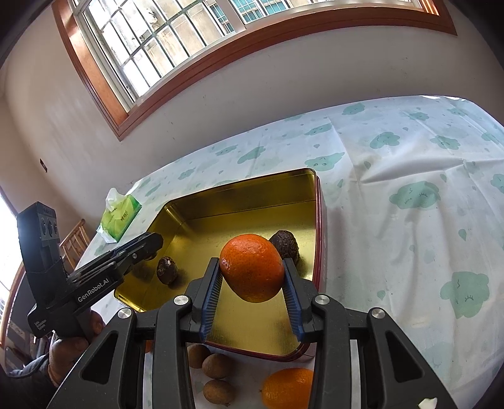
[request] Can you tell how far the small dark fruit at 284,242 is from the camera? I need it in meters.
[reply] ~0.166 meters
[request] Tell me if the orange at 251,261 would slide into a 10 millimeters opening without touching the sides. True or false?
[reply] False
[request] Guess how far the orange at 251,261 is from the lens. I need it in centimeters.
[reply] ~9.8 centimeters
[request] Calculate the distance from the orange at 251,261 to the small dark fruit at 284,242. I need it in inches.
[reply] ~2.9 inches
